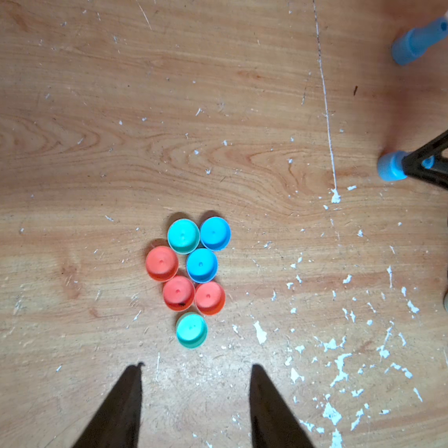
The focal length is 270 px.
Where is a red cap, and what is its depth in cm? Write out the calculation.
Pixel: (210, 294)
Edge pixels: (206, 283), (215, 314)
Apparent size = √((215 − 206)² + (314 − 283)²) = 32 px
True size ≈ 2.6 cm
Distance from the camera = focal length × true size ÷ apparent size = 270 × 2.6 ÷ 32 = 21.9 cm
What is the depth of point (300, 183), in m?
0.24
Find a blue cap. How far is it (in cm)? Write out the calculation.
Pixel: (216, 228)
Edge pixels: (215, 216), (215, 250)
Apparent size = 250 − 216 = 34 px
True size ≈ 2.7 cm
Distance from the camera = focal length × true size ÷ apparent size = 270 × 2.7 ÷ 34 = 21.4 cm
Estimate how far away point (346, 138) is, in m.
0.26
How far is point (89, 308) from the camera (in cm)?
20.3
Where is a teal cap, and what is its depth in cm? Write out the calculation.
Pixel: (192, 330)
Edge pixels: (191, 312), (191, 349)
Apparent size = 349 − 312 = 37 px
True size ≈ 2.9 cm
Distance from the camera = focal length × true size ÷ apparent size = 270 × 2.9 ÷ 37 = 21.2 cm
